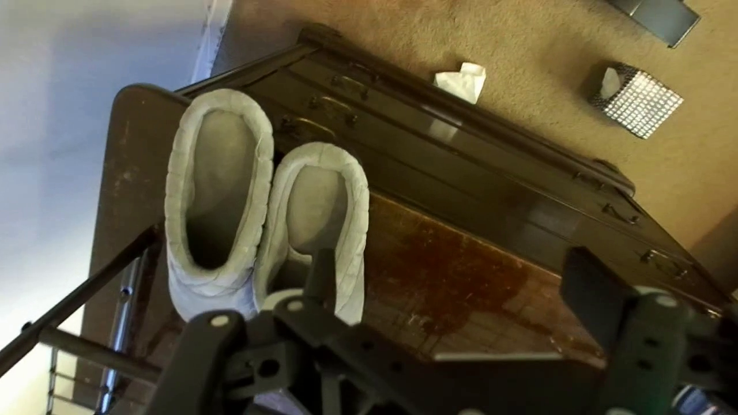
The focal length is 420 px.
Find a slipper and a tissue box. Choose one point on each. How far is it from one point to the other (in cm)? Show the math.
Slipper: pixel (219, 177), depth: about 37.4 cm
Tissue box: pixel (634, 100), depth: about 96.2 cm
Gap across the image: about 76.4 cm
Depth gap = 96.2 - 37.4 = 58.8 cm
Distance = sqrt(gap across the image^2 + depth gap^2) = sqrt(76.4^2 + 58.8^2) = 96.4 cm
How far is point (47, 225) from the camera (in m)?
0.765
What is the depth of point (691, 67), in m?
1.014
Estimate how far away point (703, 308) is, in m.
0.566
